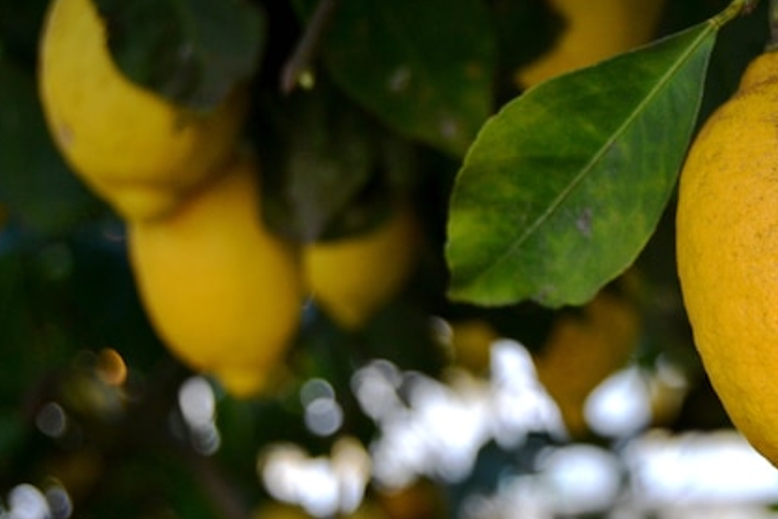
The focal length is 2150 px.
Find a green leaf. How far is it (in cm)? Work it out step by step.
Location: (573, 176)
Edges: (461, 299), (715, 27)
Size in pixels = sqrt((715 - 461)^2 + (299 - 27)^2) = 372 px
Physical size: about 7.8 cm
Depth = focal length * physical size / size in pixels = 2150 * 7.8 / 372 = 45.1 cm
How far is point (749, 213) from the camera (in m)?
0.423
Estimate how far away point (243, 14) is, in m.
0.545
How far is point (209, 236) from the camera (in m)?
0.618
